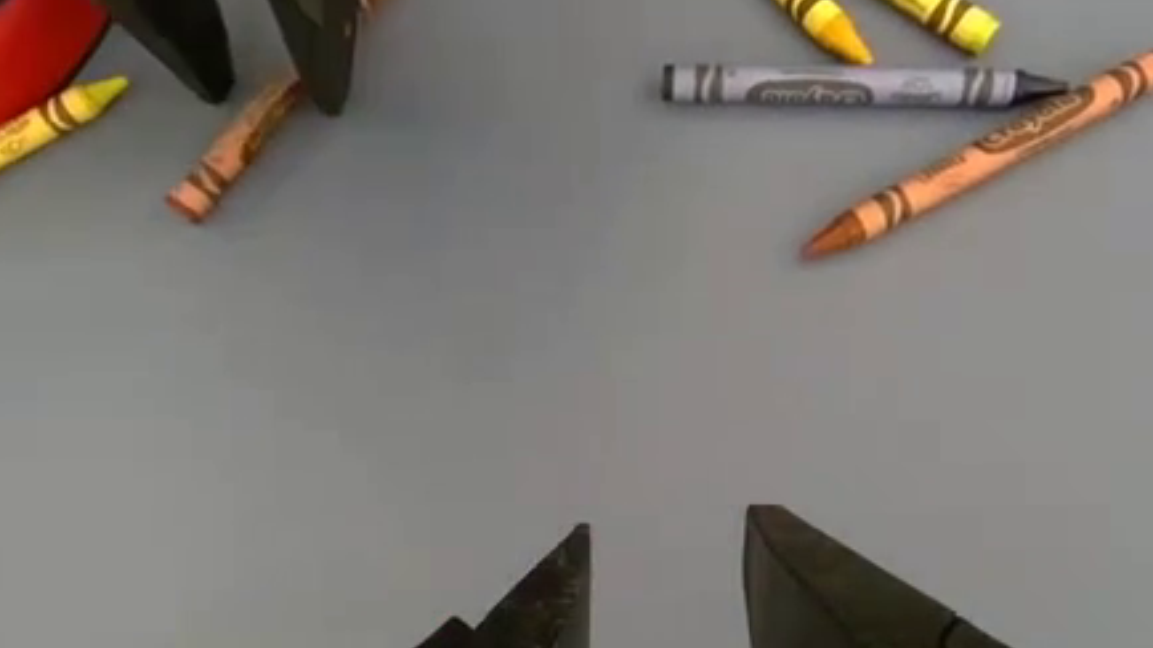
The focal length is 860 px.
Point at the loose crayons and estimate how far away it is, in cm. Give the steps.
Pixel: (851, 86)
Edges: (662, 82), (1066, 89)
Apparent size = sqrt((1066 - 662)^2 + (89 - 82)^2) = 404 px
Actual size ≈ 9.1 cm
Depth = focal length * actual size / apparent size = 860 * 9.1 / 404 = 19.4 cm
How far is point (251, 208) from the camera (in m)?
0.210
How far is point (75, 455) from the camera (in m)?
0.202
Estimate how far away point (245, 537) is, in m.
0.193
